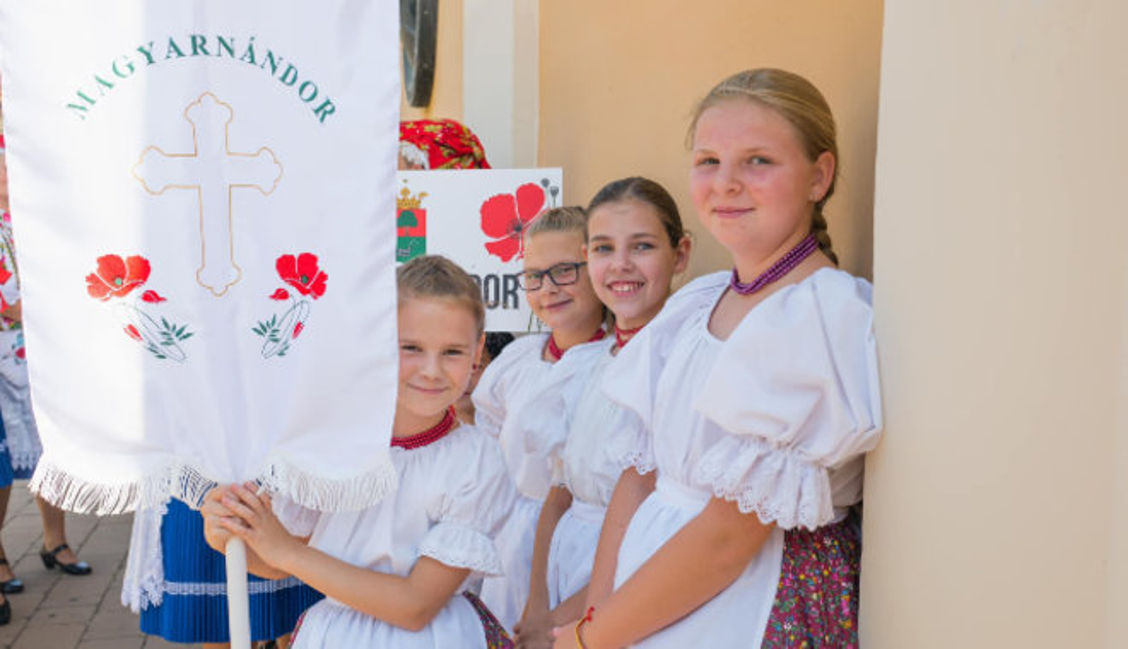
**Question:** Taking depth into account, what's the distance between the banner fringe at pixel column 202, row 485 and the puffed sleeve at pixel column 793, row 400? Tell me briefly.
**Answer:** 0.77 metres

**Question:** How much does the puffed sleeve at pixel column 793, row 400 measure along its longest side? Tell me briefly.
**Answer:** Approximately 0.30 metres.

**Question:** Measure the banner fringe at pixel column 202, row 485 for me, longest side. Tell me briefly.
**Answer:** Approximately 0.46 metres.

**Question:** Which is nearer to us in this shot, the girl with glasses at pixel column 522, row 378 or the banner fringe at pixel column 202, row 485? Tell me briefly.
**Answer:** The banner fringe is the nearer one.

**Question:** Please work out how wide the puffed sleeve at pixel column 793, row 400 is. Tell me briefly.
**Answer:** 0.21 metres wide.

